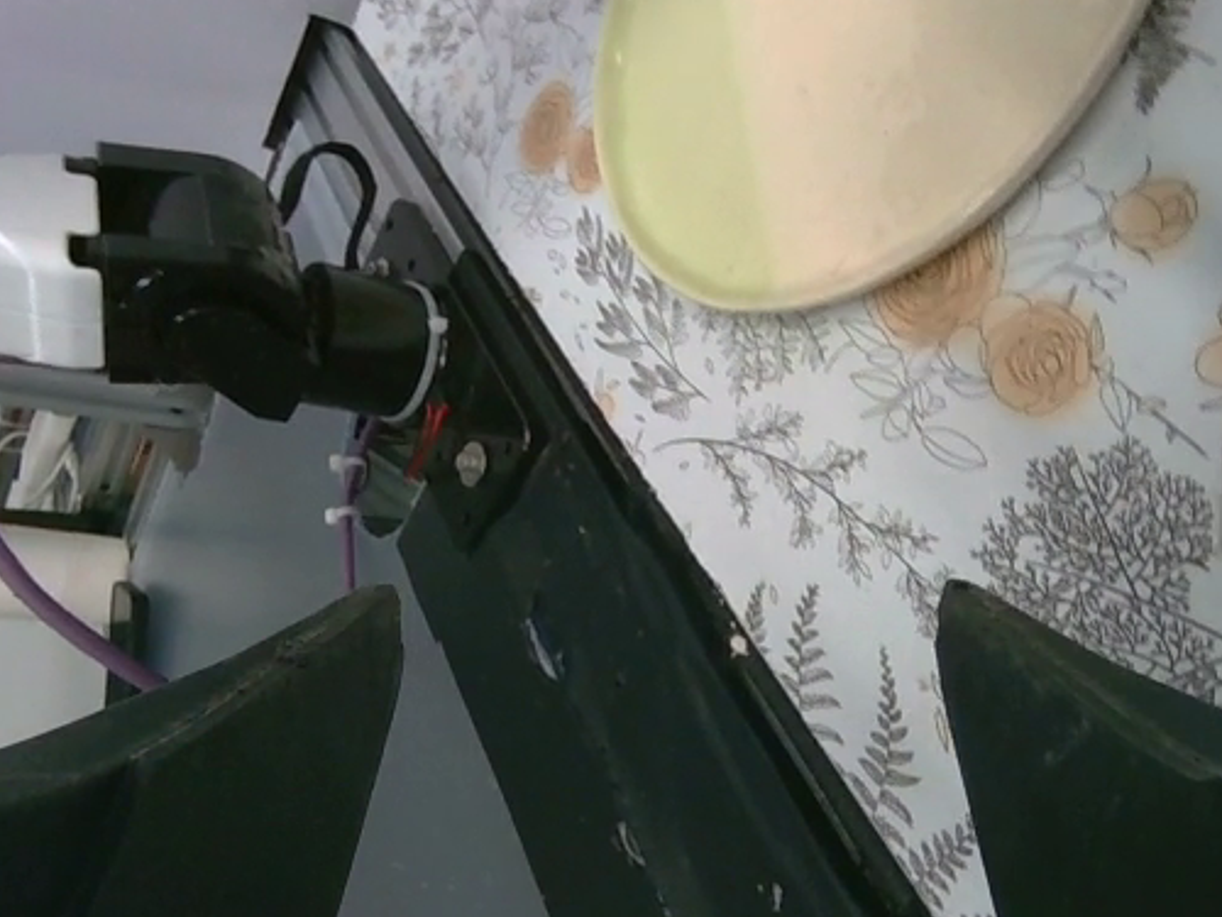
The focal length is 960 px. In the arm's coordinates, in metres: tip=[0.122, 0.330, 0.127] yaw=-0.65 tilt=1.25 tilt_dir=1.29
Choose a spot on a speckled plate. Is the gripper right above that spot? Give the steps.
Speckled plate: pixel (837, 72)
Spot straight below the gripper: (1030, 638)
Error right in the picture ≈ -0.045 m
Error up in the picture ≈ 0.170 m
Picture right, in the arm's axes = (cos(yaw), sin(yaw)) = (cos(-0.65), sin(-0.65)) = (0.796, -0.605)
Picture up, in the arm's axes = (-sin(yaw), cos(yaw)) = (0.605, 0.796)
Move = error right * picture right + error up * picture up = -0.045 * (0.796, -0.605) + 0.170 * (0.605, 0.796) = (0.067, 0.163) m
Target = tip + move = (0.122, 0.330) + (0.067, 0.163) = (0.189, 0.493) m
Distance to move = sqrt(0.067^2 + 0.163^2) = 0.176 m
Lined up (within 0.02 m)? 0.176 >= 0.02, so no
